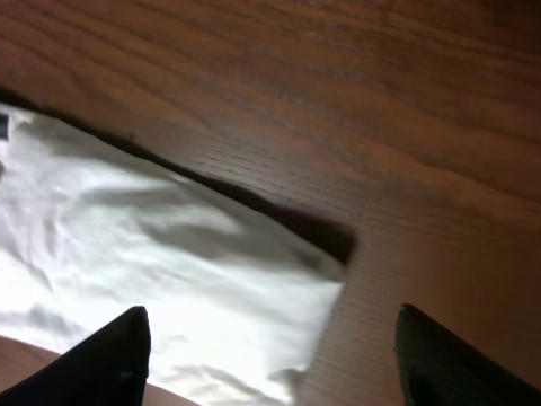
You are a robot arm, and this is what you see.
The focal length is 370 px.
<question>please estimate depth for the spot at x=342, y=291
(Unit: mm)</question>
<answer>About 239 mm.</answer>
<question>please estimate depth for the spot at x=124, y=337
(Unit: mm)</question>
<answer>About 81 mm.</answer>
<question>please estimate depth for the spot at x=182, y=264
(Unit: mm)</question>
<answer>About 240 mm.</answer>
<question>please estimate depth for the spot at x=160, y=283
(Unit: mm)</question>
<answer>About 250 mm.</answer>
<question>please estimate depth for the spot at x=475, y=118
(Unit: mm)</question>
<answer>About 195 mm.</answer>
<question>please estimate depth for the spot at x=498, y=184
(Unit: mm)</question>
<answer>About 202 mm.</answer>
